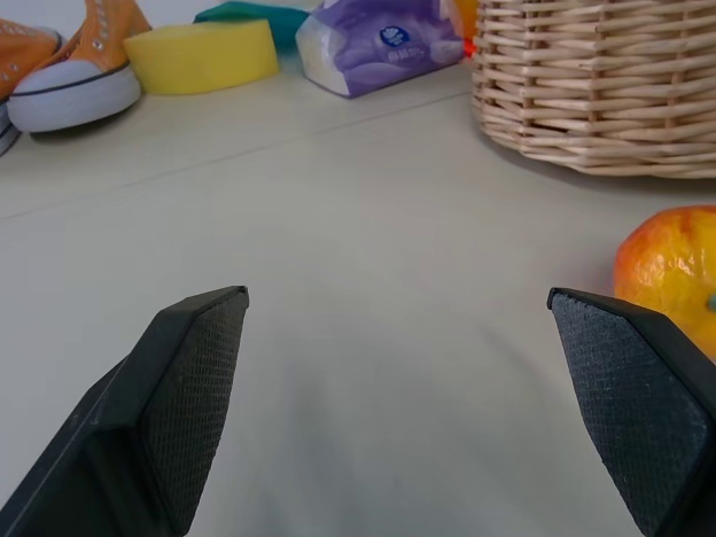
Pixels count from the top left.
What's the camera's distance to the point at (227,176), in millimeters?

297

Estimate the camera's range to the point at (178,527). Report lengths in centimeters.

6.7

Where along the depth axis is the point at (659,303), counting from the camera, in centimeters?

13.8

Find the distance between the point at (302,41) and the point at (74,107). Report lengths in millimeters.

195

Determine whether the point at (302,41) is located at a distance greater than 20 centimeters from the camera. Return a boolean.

true

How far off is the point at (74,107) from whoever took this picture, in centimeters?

36.2

